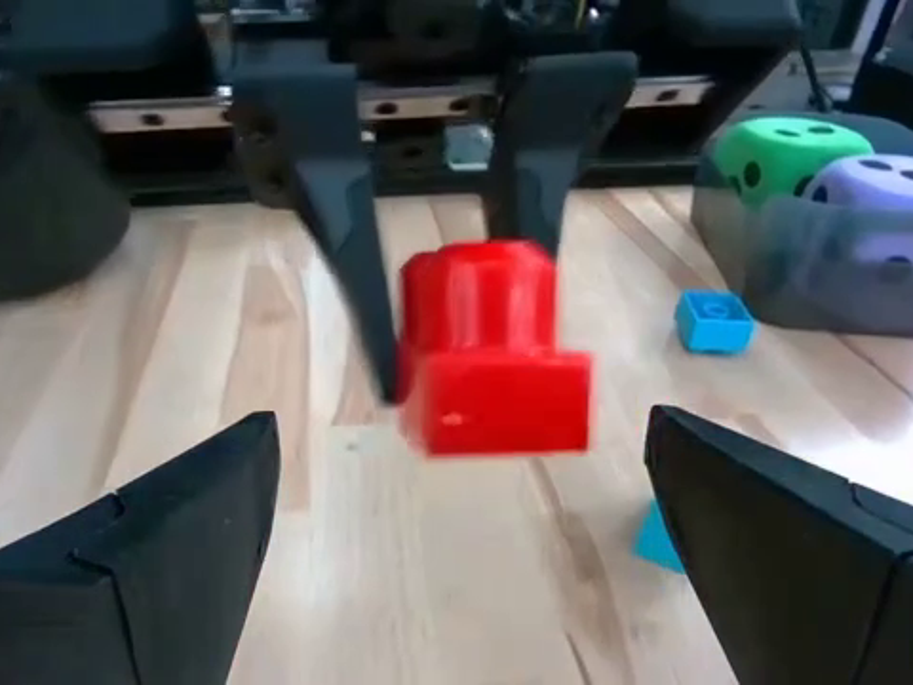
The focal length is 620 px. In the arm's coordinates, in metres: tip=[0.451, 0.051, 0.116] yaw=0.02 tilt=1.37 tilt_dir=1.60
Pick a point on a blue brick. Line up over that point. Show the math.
Blue brick: pixel (716, 324)
Where the gripper would land: (477, 444)
Gap right in the picture ~ 0.151 m
Gap up in the picture ~ 0.211 m
Picture right, in the arm's axes = (cos(yaw), sin(yaw)) = (cos(0.02), sin(0.02)) = (1.000, 0.020)
Picture up, in the arm's axes = (-sin(yaw), cos(yaw)) = (-0.020, 1.000)
Move = gap right * picture right + gap up * picture up = 0.151 * (1.000, 0.020) + 0.211 * (-0.020, 1.000) = (0.147, 0.214) m
Target = tip + move = (0.451, 0.051) + (0.147, 0.214) = (0.598, 0.265) m
Length of the move = sqrt(0.147**2 + 0.214**2) = 0.260 m
Lined up before the move (within 0.02 m)? 0.260 >= 0.02, so no
